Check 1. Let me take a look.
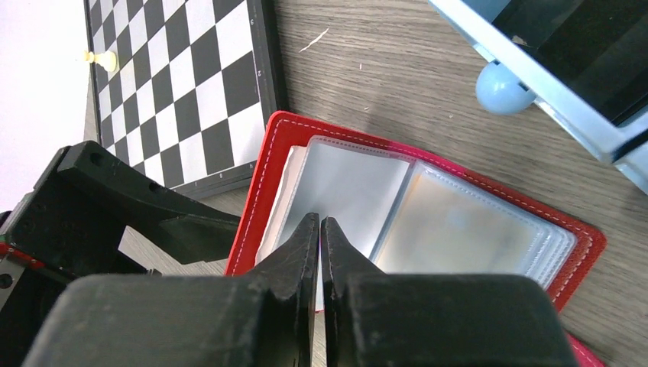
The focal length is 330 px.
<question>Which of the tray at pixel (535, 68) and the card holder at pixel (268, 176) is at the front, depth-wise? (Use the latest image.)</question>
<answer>tray</answer>
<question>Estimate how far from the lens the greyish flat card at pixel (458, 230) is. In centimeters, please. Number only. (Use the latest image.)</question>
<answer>14.4</answer>
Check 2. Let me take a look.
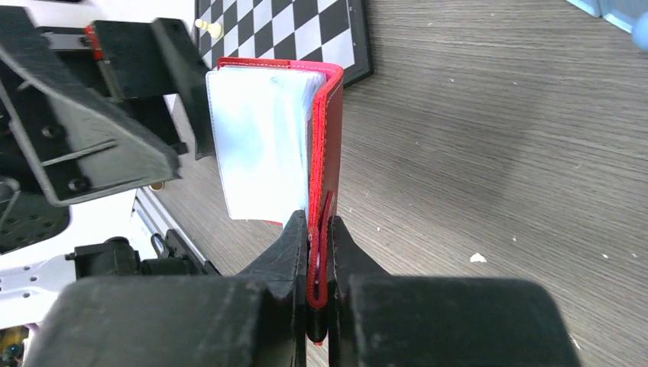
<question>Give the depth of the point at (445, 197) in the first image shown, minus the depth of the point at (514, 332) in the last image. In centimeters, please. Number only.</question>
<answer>11.6</answer>
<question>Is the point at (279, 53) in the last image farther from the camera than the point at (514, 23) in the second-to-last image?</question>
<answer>yes</answer>
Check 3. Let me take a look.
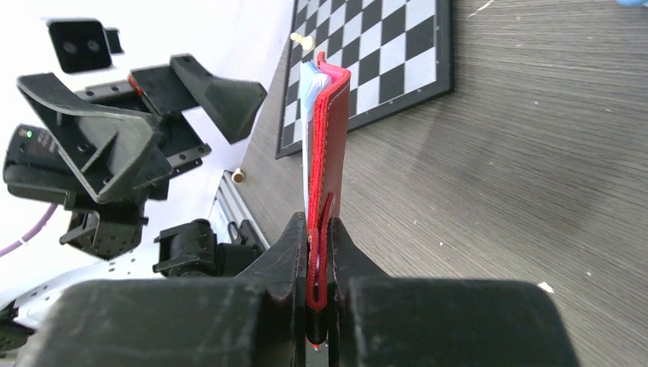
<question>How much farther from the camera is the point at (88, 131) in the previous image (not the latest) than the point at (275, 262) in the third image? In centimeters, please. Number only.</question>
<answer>7.5</answer>
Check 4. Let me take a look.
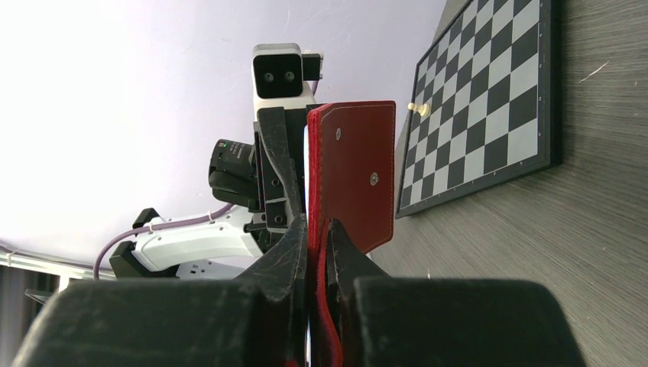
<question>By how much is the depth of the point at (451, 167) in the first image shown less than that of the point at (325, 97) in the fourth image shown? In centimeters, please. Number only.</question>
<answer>58.8</answer>
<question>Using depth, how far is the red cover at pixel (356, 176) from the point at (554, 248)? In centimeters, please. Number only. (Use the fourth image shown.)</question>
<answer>21.8</answer>
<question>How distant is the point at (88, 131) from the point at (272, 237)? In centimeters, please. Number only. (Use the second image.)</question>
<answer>23.8</answer>
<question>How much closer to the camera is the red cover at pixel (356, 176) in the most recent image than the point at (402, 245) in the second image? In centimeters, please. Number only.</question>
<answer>11.9</answer>
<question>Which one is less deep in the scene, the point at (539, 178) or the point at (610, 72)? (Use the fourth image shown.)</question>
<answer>point at (610, 72)</answer>
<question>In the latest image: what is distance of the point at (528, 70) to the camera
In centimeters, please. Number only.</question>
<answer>31.9</answer>
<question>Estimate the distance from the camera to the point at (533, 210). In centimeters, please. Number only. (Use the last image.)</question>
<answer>29.8</answer>
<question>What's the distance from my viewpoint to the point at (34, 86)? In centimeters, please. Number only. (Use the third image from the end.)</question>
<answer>16.6</answer>
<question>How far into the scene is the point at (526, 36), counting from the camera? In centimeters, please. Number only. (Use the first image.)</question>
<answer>13.2</answer>
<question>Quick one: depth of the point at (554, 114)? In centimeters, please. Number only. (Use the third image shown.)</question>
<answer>23.1</answer>
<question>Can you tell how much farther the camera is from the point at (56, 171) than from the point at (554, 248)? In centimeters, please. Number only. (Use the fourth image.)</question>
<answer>49.4</answer>
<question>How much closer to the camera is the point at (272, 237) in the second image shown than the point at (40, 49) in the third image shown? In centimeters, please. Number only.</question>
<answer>15.7</answer>
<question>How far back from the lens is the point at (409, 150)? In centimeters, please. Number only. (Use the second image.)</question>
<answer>26.9</answer>
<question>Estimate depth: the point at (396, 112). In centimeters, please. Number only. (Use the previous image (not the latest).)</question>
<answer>33.6</answer>
